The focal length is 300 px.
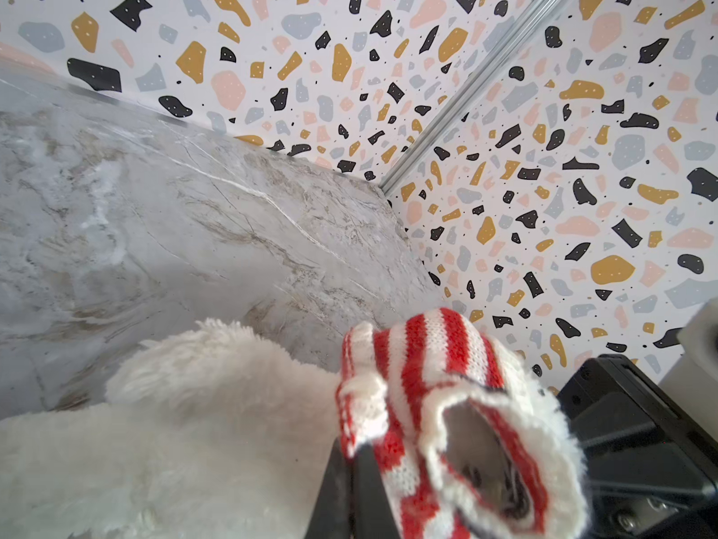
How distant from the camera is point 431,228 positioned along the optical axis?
84.8cm

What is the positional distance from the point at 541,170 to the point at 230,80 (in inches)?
25.79

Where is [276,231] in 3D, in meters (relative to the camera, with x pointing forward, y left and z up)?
(0.486, 0.133, 0.055)

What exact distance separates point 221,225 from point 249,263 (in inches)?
2.55

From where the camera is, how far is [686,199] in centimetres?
57.1

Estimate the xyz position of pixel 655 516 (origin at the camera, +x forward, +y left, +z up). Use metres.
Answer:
(0.141, -0.140, -0.108)

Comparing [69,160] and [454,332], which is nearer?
[454,332]

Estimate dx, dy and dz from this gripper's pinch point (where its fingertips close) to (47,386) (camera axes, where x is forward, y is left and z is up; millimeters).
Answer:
(130, 236, -28)

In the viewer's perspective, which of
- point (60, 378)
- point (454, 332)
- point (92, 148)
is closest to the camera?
point (454, 332)

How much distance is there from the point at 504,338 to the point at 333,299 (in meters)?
0.476

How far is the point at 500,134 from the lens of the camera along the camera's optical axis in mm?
749

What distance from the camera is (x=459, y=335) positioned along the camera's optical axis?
0.390 feet

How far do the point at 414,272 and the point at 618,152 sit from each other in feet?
1.487

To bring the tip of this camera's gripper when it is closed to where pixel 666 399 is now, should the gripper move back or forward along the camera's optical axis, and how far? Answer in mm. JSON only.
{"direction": "forward", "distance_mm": 74}

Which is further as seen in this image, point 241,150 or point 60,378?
point 241,150

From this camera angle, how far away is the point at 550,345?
26.79 inches

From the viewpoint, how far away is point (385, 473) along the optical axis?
0.090 meters

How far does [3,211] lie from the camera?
0.266m

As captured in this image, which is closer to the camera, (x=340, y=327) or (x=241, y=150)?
(x=340, y=327)

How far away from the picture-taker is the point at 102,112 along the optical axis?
39.7 centimetres

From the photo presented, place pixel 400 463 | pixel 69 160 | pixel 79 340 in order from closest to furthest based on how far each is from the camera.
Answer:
pixel 400 463 < pixel 79 340 < pixel 69 160

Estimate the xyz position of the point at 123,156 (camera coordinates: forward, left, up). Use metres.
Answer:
(0.379, 0.297, 0.131)

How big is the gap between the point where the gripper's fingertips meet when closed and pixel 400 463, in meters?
0.016

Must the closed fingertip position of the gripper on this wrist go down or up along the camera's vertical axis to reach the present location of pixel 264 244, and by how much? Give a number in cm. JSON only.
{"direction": "up", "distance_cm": 8.9}

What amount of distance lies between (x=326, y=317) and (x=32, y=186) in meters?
0.348

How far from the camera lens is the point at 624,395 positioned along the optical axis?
163 millimetres

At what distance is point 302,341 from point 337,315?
84mm
